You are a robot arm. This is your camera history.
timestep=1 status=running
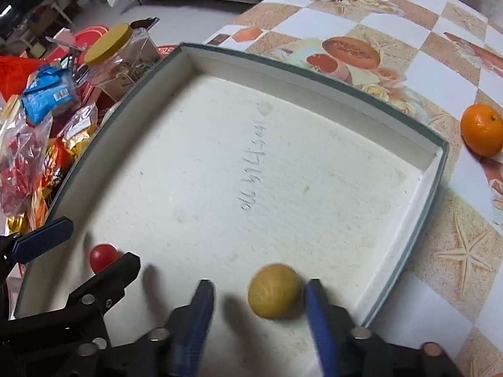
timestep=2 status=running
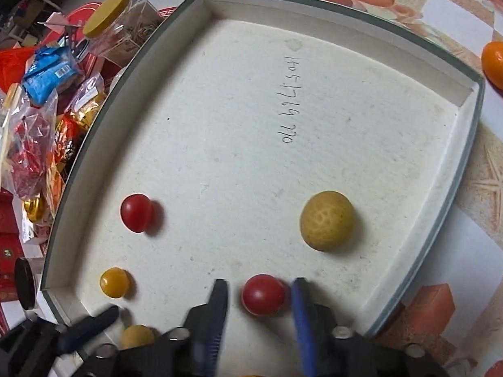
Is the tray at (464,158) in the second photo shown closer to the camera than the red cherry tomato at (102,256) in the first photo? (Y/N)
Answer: Y
